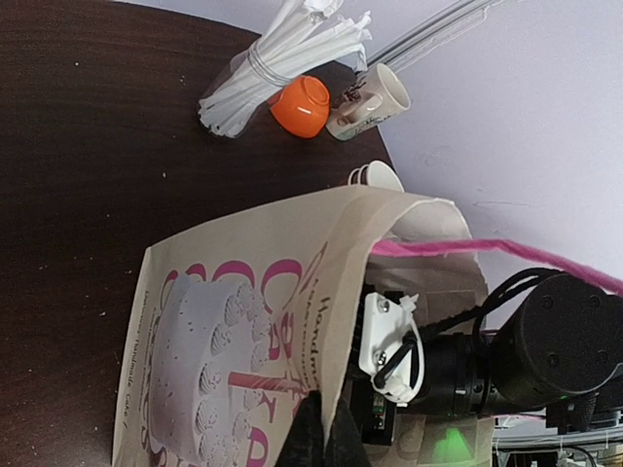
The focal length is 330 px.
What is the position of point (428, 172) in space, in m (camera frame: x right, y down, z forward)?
(0.247, -0.162, 0.713)

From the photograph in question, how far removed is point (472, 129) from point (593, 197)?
0.296 meters

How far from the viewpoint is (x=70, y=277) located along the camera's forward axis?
226mm

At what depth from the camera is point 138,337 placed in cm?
24.0

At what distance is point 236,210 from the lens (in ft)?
1.242

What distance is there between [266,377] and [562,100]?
0.712 m

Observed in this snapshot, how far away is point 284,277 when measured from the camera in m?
0.127

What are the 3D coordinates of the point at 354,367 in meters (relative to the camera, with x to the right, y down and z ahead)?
(0.014, 0.053, 0.133)

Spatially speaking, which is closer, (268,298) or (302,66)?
(268,298)

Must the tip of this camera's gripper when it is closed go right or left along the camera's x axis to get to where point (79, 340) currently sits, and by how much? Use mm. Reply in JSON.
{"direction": "left", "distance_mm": 207}

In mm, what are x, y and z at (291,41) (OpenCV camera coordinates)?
(-28, -192, 270)

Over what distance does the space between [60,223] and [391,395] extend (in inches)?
11.65

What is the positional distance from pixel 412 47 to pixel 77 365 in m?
0.836

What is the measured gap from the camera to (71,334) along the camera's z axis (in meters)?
0.214

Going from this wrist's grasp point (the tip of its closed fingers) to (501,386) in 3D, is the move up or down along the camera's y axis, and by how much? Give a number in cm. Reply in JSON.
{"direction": "down", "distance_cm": 2.5}

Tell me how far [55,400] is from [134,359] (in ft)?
0.273

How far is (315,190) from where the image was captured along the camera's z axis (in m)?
0.493

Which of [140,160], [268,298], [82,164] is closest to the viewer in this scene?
[268,298]

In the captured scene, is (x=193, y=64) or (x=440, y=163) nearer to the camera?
(x=193, y=64)

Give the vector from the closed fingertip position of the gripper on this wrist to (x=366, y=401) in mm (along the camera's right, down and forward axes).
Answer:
(25, 39, 80)

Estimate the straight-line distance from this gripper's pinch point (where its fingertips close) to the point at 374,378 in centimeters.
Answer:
4.6

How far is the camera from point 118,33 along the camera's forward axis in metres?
0.308

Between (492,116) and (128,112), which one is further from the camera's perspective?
(492,116)

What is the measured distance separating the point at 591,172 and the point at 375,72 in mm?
462

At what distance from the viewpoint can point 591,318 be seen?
4.39 inches

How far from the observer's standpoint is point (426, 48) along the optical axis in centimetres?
64.9

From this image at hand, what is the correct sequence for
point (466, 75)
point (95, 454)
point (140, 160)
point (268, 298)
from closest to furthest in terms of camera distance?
1. point (268, 298)
2. point (95, 454)
3. point (140, 160)
4. point (466, 75)
